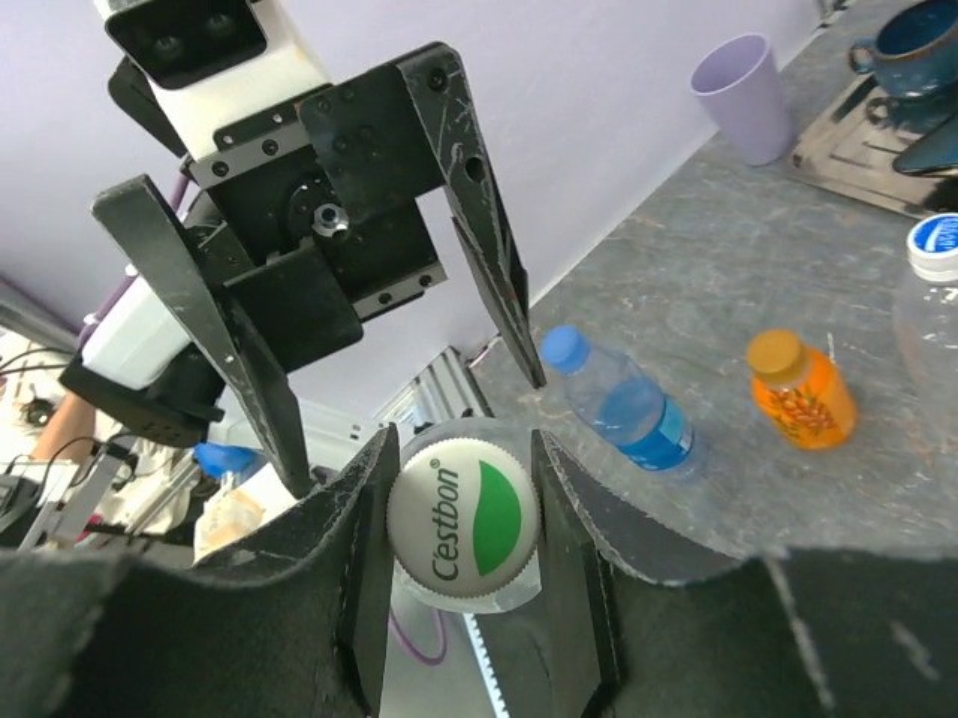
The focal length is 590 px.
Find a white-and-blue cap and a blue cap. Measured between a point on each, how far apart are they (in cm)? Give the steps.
White-and-blue cap: at (937, 240), depth ≈ 30.2 cm
Blue cap: at (565, 349), depth ≈ 43.1 cm
Difference in the image plane ≈ 18.4 cm
Depth difference = 43.1 - 30.2 = 12.9 cm
Total distance = √(difference in the image plane² + depth difference²) = √(18.4² + 12.9²) = 22.5 cm
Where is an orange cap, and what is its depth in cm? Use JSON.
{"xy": [777, 355], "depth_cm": 43.0}
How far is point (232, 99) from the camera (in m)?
0.211
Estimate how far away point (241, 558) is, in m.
0.072
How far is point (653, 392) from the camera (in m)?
0.484
